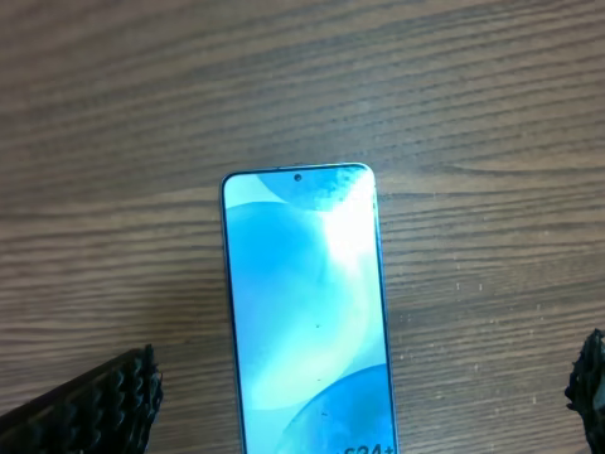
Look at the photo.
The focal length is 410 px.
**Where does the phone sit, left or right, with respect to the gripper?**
Left

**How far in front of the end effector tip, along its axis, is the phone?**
0.092 m

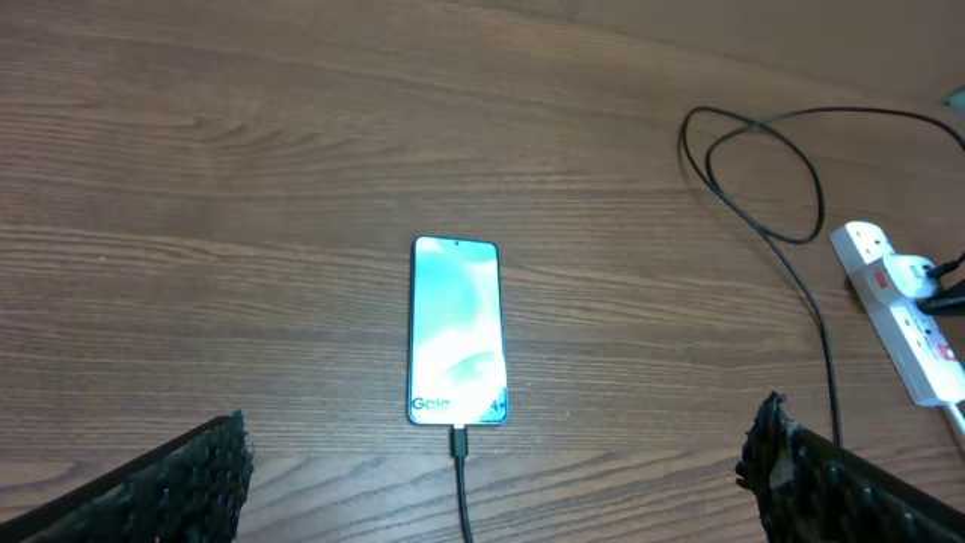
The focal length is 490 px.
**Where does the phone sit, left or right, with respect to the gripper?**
Left

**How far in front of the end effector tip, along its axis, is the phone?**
0.263 m

